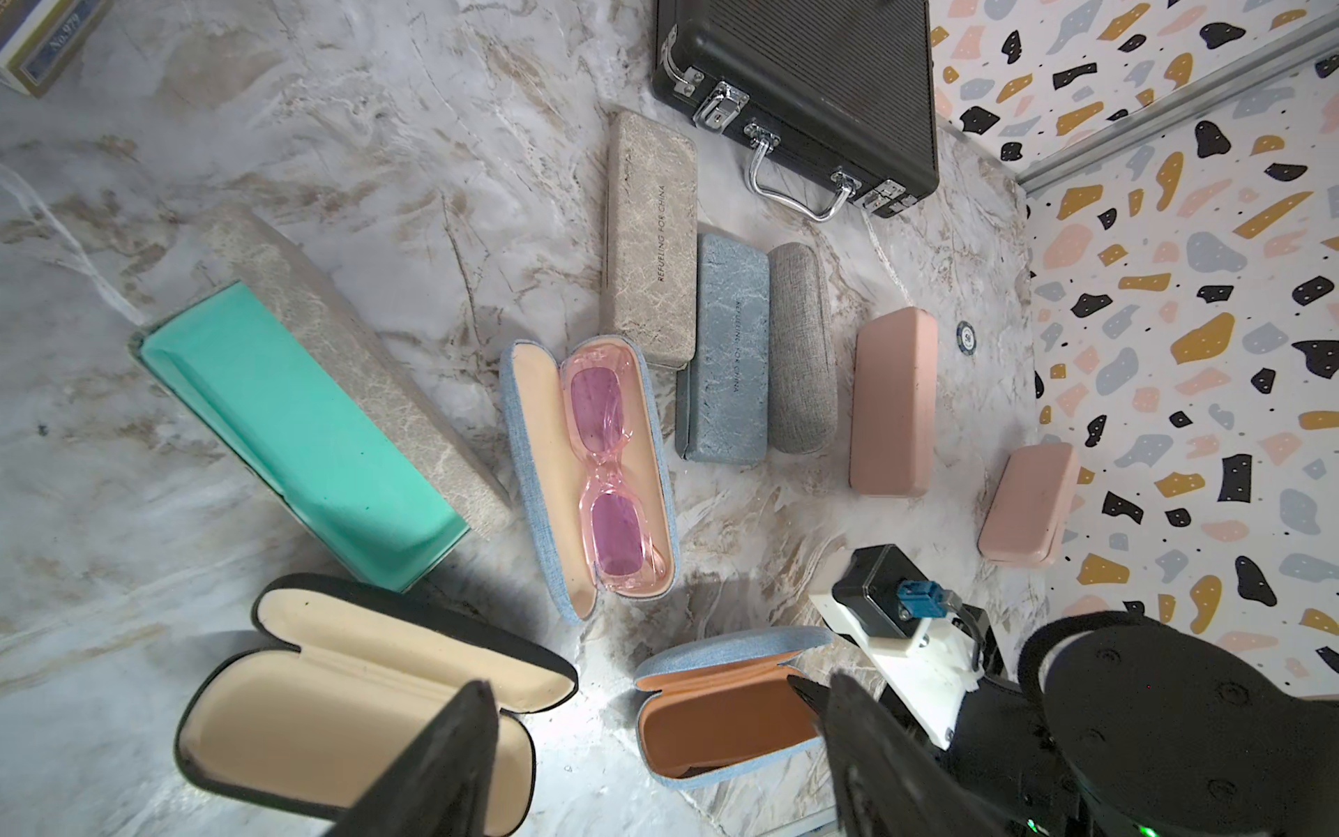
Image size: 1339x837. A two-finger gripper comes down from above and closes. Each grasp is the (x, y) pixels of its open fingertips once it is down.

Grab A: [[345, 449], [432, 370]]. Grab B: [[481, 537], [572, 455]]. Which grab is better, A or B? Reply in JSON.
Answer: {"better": "A", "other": "finger_hits_object"}

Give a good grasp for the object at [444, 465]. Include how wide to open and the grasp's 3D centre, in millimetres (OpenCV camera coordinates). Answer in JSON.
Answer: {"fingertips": [[331, 425], [421, 363]], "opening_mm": 46, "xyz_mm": [-132, -18, 219]}

